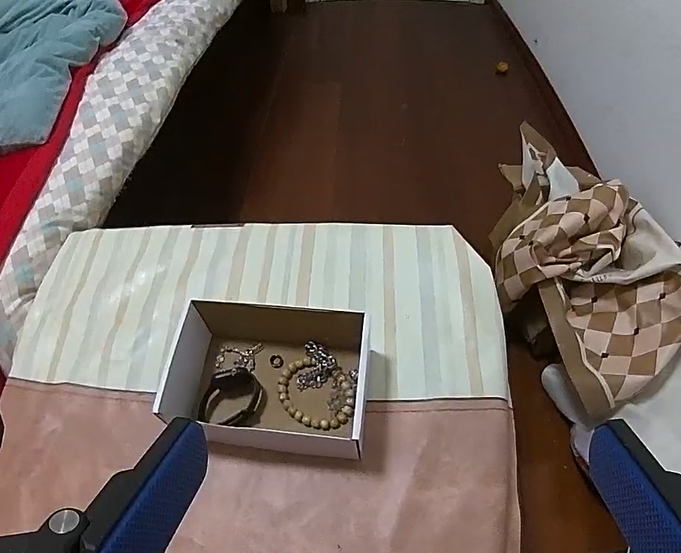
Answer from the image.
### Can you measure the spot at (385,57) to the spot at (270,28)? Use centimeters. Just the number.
63.9

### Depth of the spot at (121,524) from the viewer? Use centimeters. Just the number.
7.3

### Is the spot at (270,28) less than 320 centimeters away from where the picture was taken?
Yep.

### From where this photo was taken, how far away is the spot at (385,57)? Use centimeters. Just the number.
171.4

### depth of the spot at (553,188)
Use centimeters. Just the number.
91.3

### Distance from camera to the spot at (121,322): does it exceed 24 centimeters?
Yep.

